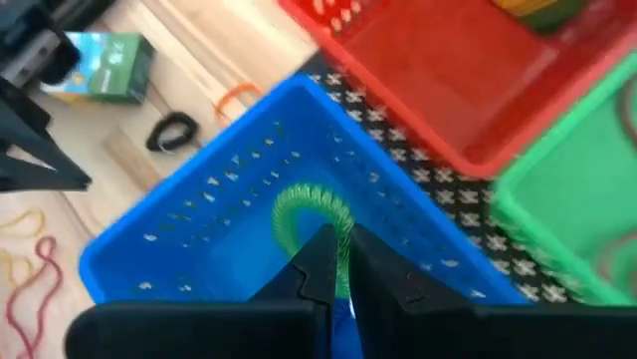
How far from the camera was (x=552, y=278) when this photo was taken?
0.145 m

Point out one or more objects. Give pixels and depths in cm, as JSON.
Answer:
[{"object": "blue basket", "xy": [199, 215], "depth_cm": 14.5}]

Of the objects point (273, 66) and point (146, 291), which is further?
point (273, 66)

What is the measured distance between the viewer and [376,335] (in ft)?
0.239

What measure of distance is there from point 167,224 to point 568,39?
0.214 m

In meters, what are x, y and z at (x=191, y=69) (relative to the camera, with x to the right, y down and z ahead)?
(-0.138, -0.125, 0.357)

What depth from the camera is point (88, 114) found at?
1.193 ft

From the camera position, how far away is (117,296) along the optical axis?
11.8cm

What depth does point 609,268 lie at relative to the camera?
0.143 meters

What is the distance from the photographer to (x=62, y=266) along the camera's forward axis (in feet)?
1.083

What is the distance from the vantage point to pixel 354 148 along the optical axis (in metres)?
0.121

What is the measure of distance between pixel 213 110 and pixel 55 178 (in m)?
0.175

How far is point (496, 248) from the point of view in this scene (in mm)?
152

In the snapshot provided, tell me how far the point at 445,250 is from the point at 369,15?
0.136 meters

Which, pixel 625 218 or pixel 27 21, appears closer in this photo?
pixel 625 218

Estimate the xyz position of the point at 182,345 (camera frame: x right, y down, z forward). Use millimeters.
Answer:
(-14, 18, 34)

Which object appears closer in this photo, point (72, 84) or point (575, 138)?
point (575, 138)

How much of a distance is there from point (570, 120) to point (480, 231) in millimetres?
67
